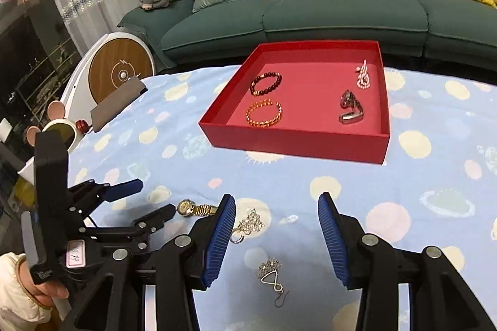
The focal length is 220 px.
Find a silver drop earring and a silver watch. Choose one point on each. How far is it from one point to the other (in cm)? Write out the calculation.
Silver drop earring: at (272, 276), depth: about 18.5 cm
Silver watch: at (351, 109), depth: about 31.4 cm
Difference across the image: about 21.0 cm
Depth difference = 31.4 - 18.5 = 12.9 cm
Total distance = sqrt(difference across the image^2 + depth difference^2) = sqrt(21.0^2 + 12.9^2) = 24.6 cm
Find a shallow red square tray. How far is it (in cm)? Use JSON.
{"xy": [293, 142], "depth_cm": 25.8}
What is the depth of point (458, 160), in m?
0.208
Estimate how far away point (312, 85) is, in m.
0.374
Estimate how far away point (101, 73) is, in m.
0.882
